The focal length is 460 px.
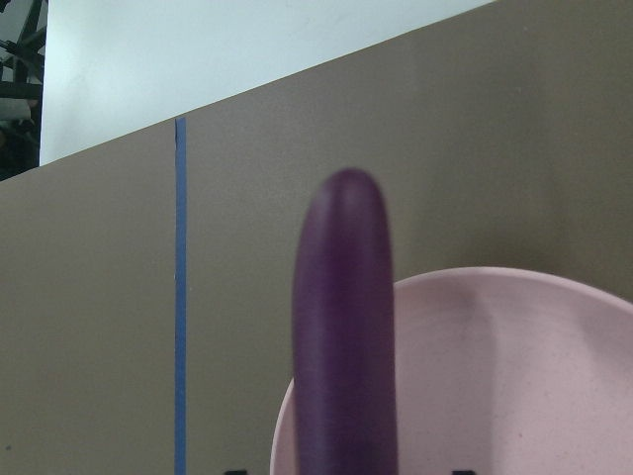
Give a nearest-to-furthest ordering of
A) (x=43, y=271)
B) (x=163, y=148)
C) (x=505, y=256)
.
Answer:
(x=505, y=256) → (x=163, y=148) → (x=43, y=271)

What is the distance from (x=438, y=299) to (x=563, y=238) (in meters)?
0.058

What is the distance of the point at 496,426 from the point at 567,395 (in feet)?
0.106

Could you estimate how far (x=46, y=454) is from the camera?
1.262ft

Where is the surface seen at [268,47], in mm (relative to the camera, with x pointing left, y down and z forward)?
(44, -178, 425)

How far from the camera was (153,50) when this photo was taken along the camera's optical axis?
51.6cm

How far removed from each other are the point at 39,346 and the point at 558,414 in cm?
41.1

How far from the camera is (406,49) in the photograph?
0.244 meters

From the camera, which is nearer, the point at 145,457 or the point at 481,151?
the point at 481,151

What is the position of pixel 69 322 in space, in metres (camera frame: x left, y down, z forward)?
(0.208, 0.070, 0.387)

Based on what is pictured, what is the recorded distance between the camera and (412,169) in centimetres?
23.5

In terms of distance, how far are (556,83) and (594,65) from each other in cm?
1.6

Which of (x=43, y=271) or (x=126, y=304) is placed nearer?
(x=126, y=304)

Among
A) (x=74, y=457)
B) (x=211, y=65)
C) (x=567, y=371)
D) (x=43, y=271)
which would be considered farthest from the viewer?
(x=211, y=65)

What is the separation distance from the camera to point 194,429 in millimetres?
298

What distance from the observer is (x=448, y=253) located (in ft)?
0.725

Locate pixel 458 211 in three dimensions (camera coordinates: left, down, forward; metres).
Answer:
(-0.068, -0.014, 0.221)

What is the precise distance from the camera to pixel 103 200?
378 millimetres

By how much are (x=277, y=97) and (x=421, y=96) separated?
0.311 feet

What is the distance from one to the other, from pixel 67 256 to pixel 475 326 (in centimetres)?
34.6

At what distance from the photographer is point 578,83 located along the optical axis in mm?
199

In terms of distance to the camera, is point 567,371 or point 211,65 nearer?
point 567,371

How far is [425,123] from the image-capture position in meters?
0.234
